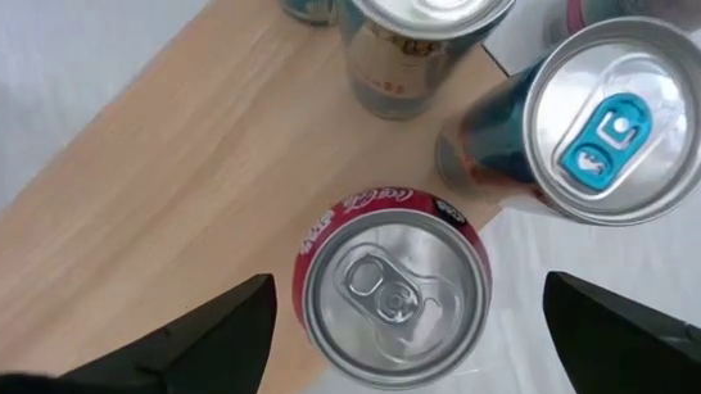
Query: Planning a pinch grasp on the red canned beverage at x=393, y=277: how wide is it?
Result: around 6.0 centimetres
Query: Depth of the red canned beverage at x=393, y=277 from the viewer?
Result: around 12.2 centimetres
